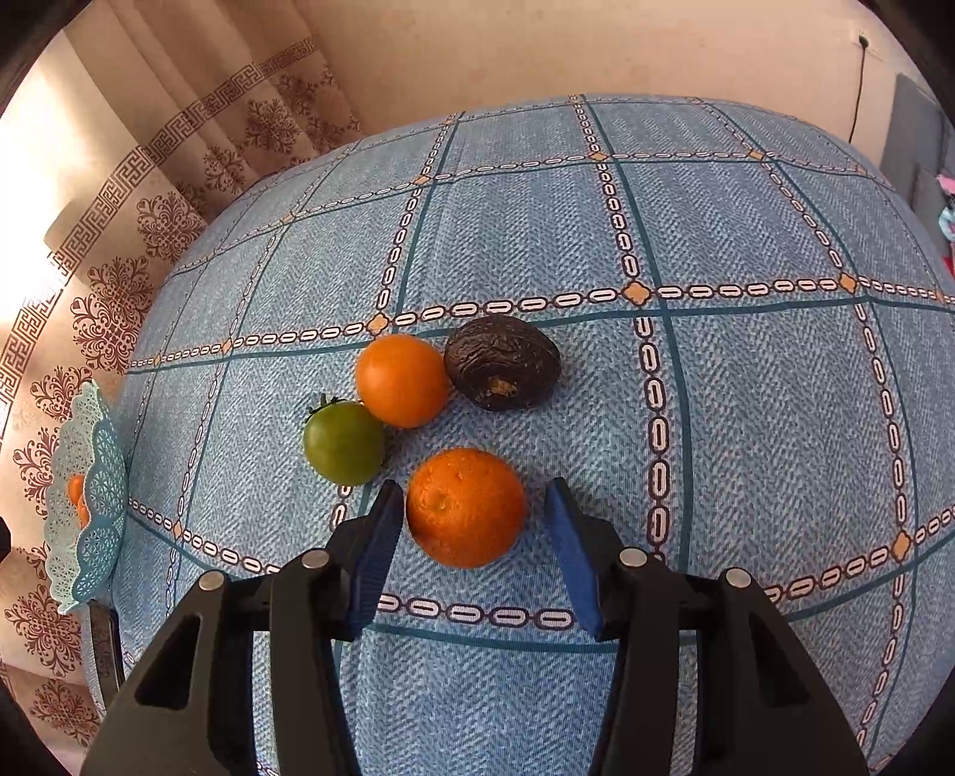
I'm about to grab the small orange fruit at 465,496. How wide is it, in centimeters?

~3.7 cm.

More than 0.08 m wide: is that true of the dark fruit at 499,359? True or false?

False.

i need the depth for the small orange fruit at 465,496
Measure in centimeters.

~10.4 cm.

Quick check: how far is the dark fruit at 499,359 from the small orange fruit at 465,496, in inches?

~1.8 in.

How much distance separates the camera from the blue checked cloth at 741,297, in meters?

~0.131 m.

